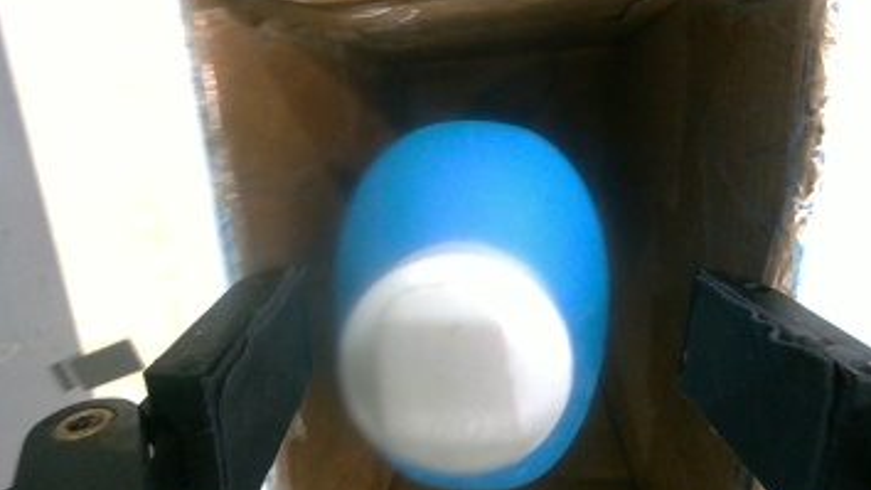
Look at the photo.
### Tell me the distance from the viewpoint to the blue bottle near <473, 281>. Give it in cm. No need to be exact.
Approx. 7 centimetres

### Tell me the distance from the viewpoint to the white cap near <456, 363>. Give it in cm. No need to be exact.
Approx. 7 centimetres

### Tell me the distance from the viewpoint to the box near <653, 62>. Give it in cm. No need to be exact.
Approx. 16 centimetres

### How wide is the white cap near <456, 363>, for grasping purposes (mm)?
Approx. 32 millimetres

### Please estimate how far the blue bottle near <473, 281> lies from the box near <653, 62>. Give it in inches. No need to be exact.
Approx. 5 inches

